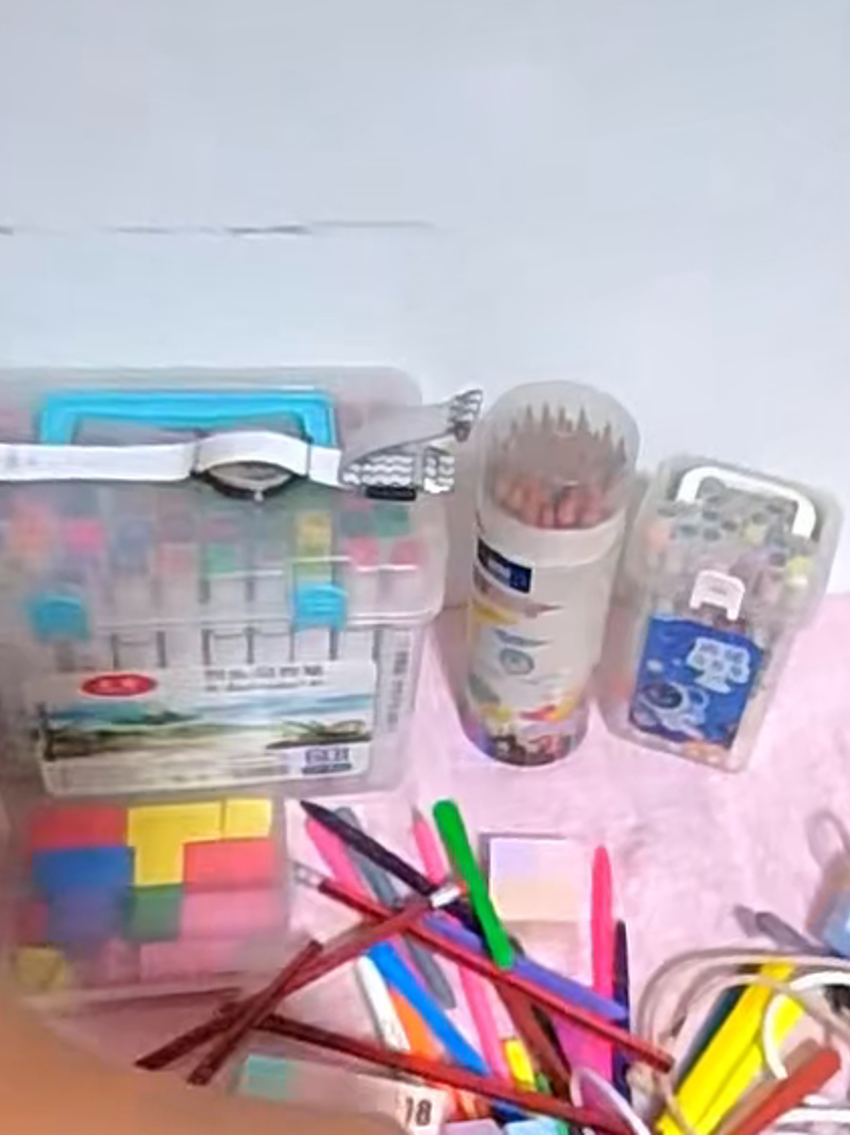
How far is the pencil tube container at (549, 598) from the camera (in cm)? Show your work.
Edges: (561, 382), (530, 766)
Actual span across the line of sight ≈ 17.6 cm
Span in the image = √((561 − 530)² + (766 − 382)²) = 385 px
Focal length ≈ 1270 px
Distance from the camera = focal length × actual span ÷ span in the image = 1270 × 17.6 ÷ 385 = 58.1 cm
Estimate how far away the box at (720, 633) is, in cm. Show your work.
Edges: (756, 470), (667, 752)
Actual span across the line of sight ≈ 13.9 cm
Span in the image = √((756 − 667)² + (752 − 470)²) = 296 px
Distance from the camera = focal length × actual span ÷ span in the image = 1270 × 13.9 ÷ 296 = 59.6 cm
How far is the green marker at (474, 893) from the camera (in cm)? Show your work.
Edges: (440, 798), (506, 968)
Actual span across the line of sight ≈ 8.2 cm
Span in the image = √((506 − 440)² + (968 − 798)²) = 182 px
Distance from the camera = focal length × actual span ÷ span in the image = 1270 × 8.2 ÷ 182 = 57.2 cm
